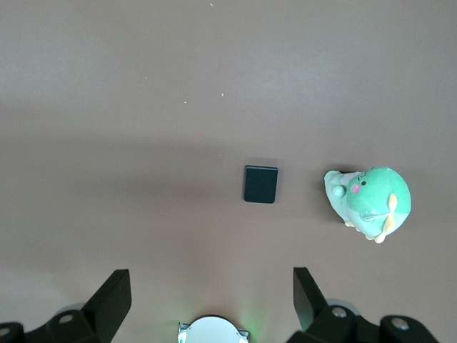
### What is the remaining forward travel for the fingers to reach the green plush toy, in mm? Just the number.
290

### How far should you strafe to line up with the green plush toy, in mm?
right 250

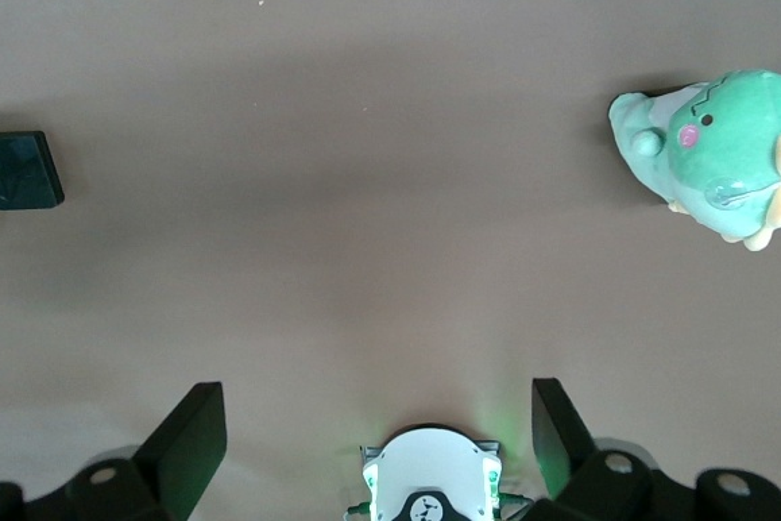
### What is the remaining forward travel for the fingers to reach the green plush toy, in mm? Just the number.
199

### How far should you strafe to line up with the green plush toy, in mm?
right 231

